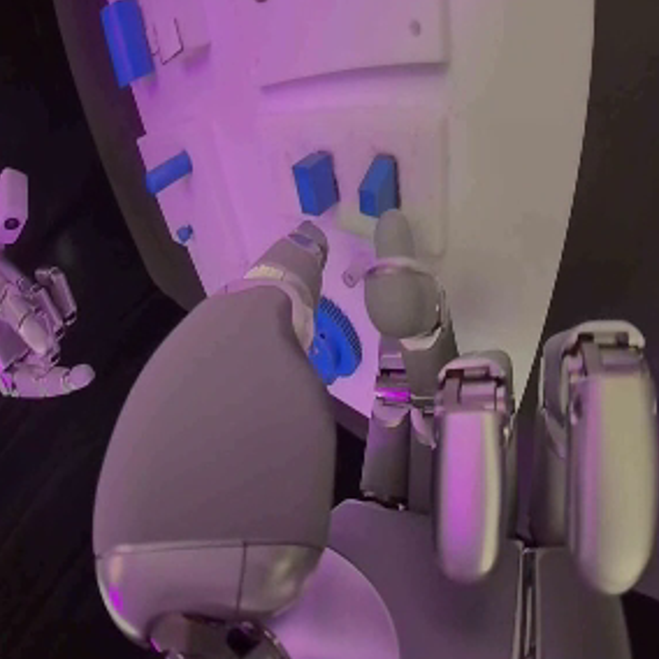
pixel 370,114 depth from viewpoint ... 12.4cm.
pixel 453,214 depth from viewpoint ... 12.9cm.
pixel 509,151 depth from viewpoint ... 9.9cm.
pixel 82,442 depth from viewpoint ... 80.1cm.
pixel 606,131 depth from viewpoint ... 7.3cm.
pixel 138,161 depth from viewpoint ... 36.9cm.
